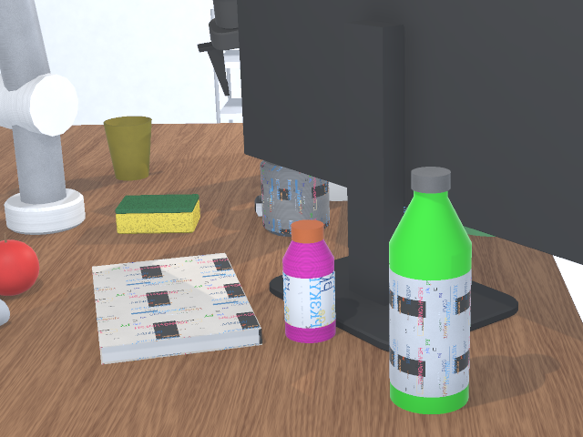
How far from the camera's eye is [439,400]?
2.638ft

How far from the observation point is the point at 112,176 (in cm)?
153.7

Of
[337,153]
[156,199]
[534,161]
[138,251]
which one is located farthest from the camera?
[156,199]

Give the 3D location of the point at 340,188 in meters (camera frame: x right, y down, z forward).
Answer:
(0.065, -0.040, 1.368)

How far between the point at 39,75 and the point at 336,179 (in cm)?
41.7

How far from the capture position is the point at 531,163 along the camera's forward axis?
2.746 ft

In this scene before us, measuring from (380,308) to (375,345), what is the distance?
0.070 meters

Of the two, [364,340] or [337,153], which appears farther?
[337,153]

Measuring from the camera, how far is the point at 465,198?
35.79 inches

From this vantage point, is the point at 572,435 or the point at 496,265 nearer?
the point at 572,435

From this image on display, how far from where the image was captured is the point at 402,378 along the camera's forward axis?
2.657 feet

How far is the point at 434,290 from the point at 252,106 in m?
0.457

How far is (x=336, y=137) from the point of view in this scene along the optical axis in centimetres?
104.7

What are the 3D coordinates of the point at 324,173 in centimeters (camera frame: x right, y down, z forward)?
(3.5, -4.8, 107.7)

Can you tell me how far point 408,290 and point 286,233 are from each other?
459 mm

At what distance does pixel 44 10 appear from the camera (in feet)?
13.434

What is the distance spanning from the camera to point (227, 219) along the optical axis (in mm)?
1311
